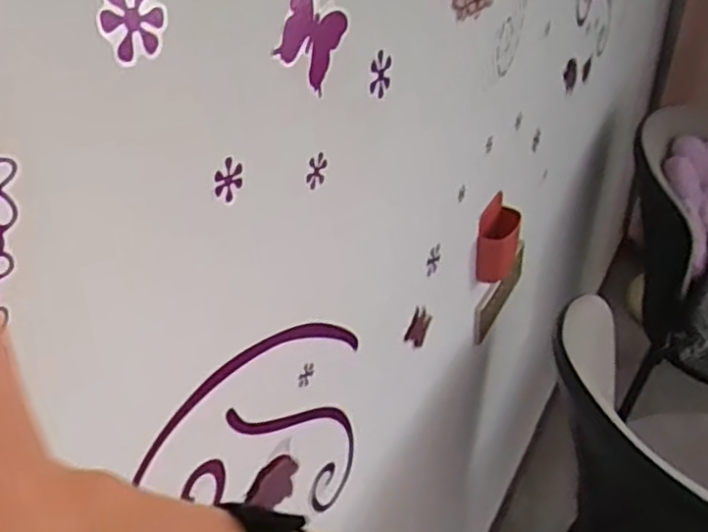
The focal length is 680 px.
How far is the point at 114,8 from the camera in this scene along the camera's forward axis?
1.006 ft

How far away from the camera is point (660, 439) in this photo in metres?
1.19

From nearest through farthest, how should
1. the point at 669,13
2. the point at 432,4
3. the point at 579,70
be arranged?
the point at 432,4 < the point at 579,70 < the point at 669,13

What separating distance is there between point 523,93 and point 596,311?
1.204ft

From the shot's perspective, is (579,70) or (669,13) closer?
(579,70)

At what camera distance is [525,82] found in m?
0.86

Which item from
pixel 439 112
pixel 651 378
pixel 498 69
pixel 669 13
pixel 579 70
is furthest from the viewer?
pixel 669 13

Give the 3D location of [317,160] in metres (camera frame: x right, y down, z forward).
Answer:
(-0.026, -0.076, 0.490)

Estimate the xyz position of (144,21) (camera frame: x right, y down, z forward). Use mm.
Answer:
(-99, -115, 321)

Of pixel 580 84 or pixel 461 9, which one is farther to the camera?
pixel 580 84

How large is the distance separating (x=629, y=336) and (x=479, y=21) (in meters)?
1.53

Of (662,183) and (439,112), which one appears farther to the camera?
(662,183)

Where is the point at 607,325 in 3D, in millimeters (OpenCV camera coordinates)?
(392, 92, 1054)

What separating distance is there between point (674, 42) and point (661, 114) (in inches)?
25.89

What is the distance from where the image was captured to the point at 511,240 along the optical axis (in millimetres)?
919

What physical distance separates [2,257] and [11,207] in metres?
0.02

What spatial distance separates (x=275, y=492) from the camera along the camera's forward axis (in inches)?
22.10

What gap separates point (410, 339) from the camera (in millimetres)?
762

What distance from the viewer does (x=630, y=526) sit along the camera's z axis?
3.094ft

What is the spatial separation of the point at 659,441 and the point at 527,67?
0.72 m

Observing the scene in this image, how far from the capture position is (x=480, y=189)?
0.82 m

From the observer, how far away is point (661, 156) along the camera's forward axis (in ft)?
4.41

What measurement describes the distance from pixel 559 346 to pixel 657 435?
1.396 feet
